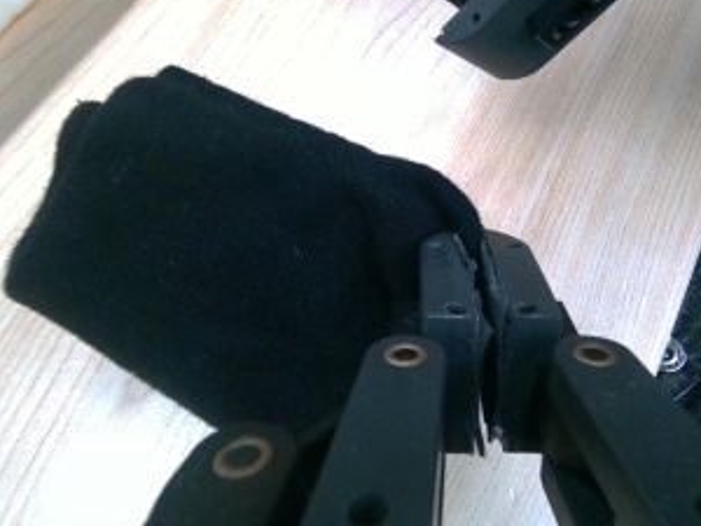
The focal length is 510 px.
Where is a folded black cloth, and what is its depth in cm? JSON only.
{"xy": [227, 270], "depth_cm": 9.4}
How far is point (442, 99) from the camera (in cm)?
16.8
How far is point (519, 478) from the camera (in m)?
0.14
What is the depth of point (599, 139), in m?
0.17
